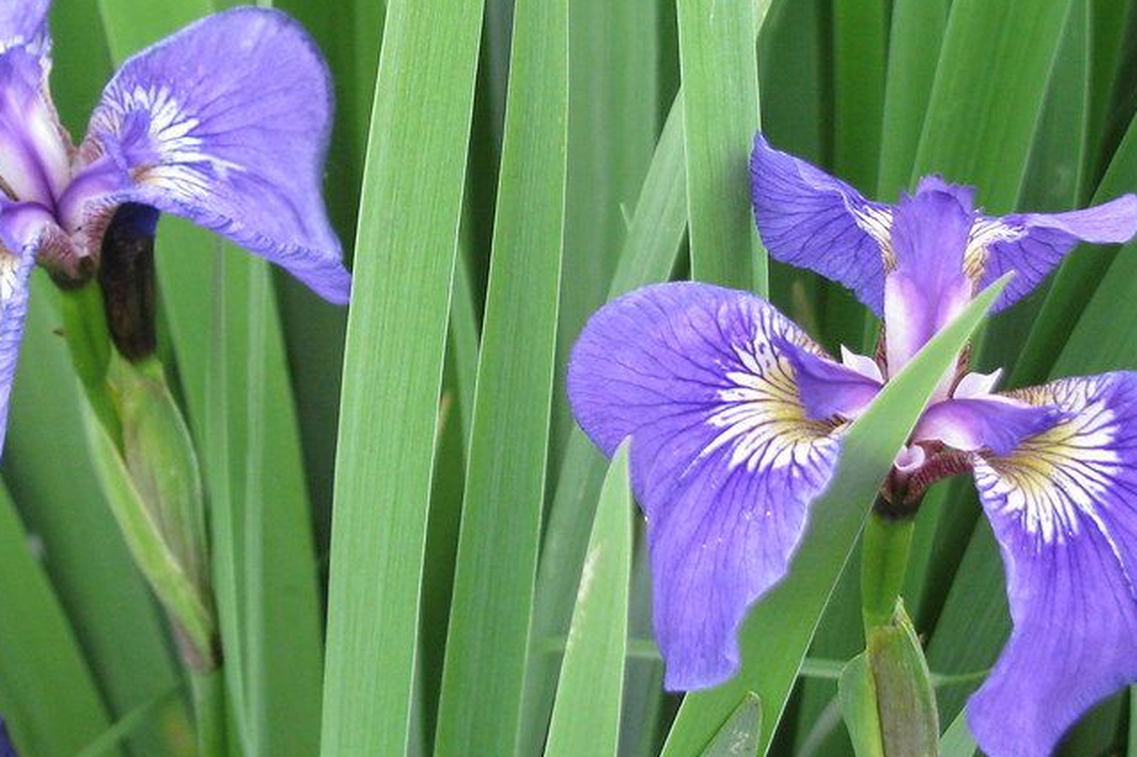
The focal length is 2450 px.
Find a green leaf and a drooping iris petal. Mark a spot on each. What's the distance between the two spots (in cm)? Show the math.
Green leaf: pixel (808, 567), depth ≈ 28.9 cm
Drooping iris petal: pixel (703, 455), depth ≈ 28.9 cm
Offset across the image ≈ 1.8 cm
Depth offset = 28.9 − 28.9 = 0.0 cm
Distance = √(offset across the image² + depth offset²) = √(1.8² + 0.0²) = 1.8 cm
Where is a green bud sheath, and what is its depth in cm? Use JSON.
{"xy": [899, 754], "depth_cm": 29.9}
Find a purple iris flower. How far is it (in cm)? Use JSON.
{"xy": [1034, 458], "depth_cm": 29.9}
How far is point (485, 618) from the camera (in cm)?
32.4
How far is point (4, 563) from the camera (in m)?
0.39
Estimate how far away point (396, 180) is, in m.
0.29
